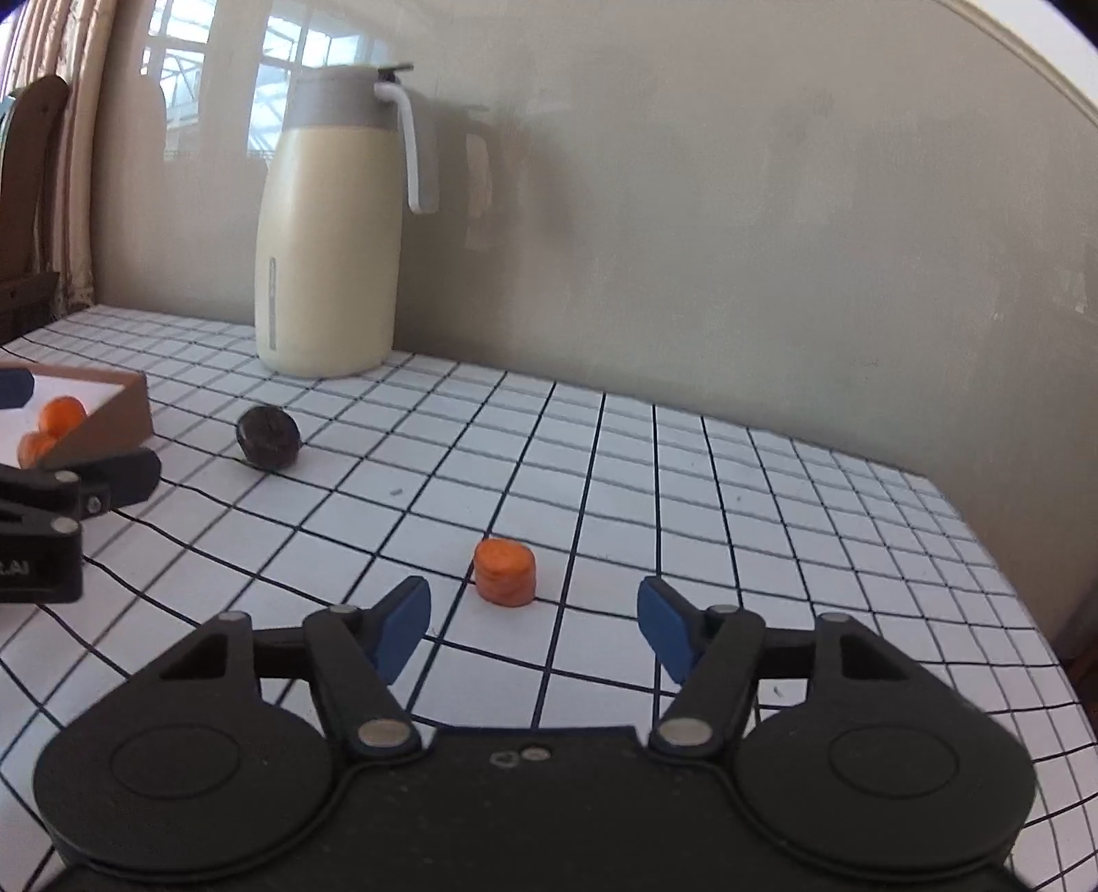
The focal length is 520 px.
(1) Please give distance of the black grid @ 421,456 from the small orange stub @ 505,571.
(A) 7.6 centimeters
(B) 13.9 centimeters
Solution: B
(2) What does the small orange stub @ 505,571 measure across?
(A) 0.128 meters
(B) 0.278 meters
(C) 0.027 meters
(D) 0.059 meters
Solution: C
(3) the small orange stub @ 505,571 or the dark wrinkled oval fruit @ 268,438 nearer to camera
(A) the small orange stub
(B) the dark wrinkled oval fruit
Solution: A
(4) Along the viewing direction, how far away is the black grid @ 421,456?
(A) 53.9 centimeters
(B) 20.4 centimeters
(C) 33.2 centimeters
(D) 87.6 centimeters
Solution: C
